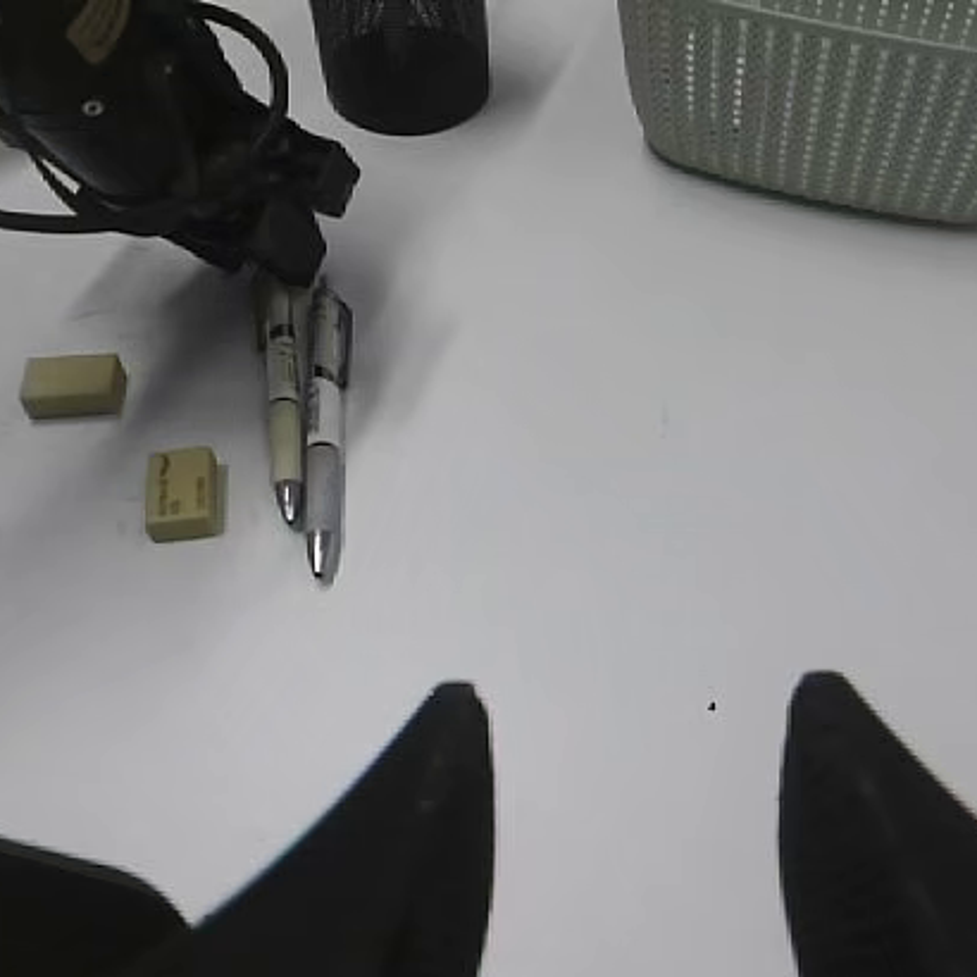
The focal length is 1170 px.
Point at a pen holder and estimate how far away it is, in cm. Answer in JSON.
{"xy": [401, 60], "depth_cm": 49.5}
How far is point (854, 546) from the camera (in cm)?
39.7
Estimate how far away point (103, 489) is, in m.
0.400
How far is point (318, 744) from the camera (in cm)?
34.8
